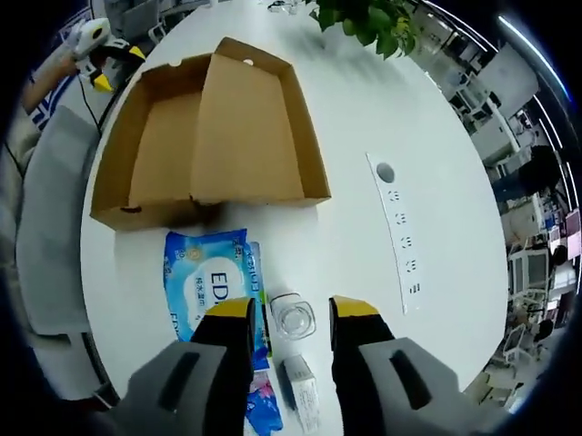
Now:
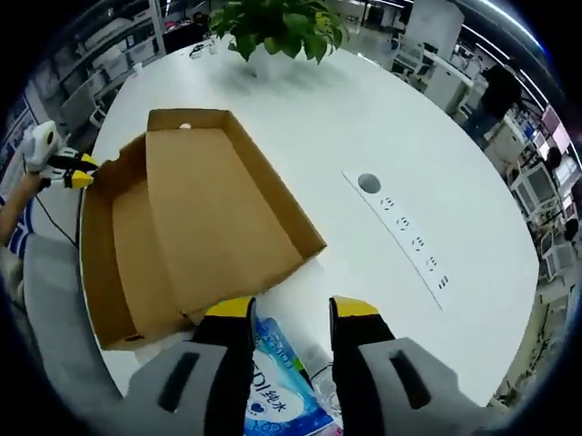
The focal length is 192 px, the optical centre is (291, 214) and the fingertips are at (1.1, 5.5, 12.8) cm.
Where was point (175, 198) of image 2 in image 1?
[223, 111]
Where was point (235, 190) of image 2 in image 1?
[272, 126]
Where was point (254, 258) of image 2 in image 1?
[267, 181]
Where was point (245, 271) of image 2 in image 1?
[253, 186]
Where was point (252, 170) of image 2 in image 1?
[292, 116]
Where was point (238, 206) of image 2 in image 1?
[270, 139]
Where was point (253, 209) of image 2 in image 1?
[281, 146]
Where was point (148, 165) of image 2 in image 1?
[208, 78]
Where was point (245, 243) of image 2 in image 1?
[265, 167]
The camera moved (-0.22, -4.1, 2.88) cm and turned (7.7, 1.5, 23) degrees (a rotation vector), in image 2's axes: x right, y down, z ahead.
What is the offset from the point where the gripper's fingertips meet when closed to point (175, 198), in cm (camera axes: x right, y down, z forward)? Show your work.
Same point in image 1: (223, 111)
Lens distortion: too large to triangulate
Depth: about 19.3 cm
Right of the camera: about -13.4 cm
Down from the camera: about -1.9 cm
Offset = (right, down, depth) - fingertips = (-13.4, -1.9, 19.3) - (1.1, 5.5, 12.8) = (-14.5, -7.4, 6.5) cm
If I closed now, would that point be between the fingertips? no
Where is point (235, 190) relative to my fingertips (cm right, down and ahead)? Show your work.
Same point in image 1: (272, 126)
Lens distortion: too large to triangulate
Depth: about 24.9 cm
Right of the camera: about -7.6 cm
Down from the camera: about -3.3 cm
Offset = (right, down, depth) - fingertips = (-7.6, -3.3, 24.9) - (1.1, 5.5, 12.8) = (-8.7, -8.8, 12.1) cm
If I closed now, would that point be between the fingertips? no
